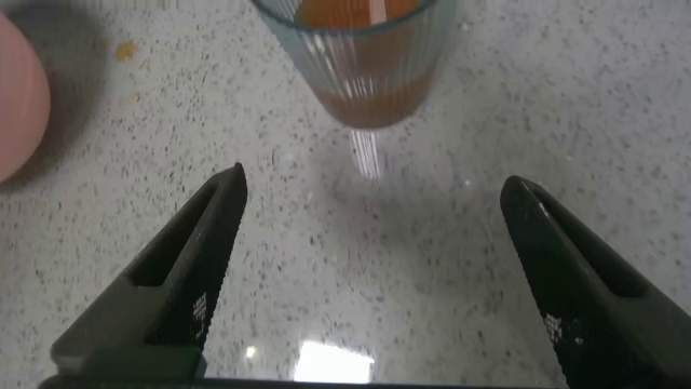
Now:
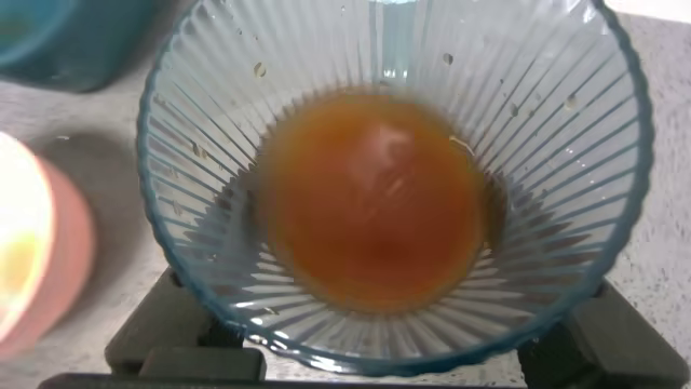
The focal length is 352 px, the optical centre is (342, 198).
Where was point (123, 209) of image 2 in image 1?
[80, 67]
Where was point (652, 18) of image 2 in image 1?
out of view
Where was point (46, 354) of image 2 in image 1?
[24, 209]
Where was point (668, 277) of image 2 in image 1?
[672, 51]
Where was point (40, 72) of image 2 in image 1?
out of view
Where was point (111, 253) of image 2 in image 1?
[72, 110]
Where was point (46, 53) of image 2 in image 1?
out of view
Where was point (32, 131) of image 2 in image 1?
out of view
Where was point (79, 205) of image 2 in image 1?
[16, 39]
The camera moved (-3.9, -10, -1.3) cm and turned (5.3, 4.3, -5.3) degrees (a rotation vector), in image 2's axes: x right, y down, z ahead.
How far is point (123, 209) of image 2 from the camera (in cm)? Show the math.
Match in image 1: (80, 67)
Lens distortion: small
Corrected for the turn = (80, 67) rotated by (-5.3, -4.3, 5.3) degrees = (59, 71)
Shift in y = 71 - 209 = -138 px
Pixels from centre = 71 - 198 = -127 px
Depth = (focal length * move down - pixels from centre * move ahead) / shift = (352 * (-10) - (-127) * (-1.3)) / (-138) = (-3520 - 165.1) / (-138) = -3685.1 / (-138) = 26.7 cm
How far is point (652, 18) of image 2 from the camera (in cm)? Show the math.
Match in image 1: out of view, so can't triangulate
Depth by eye ≈ 29.0 cm
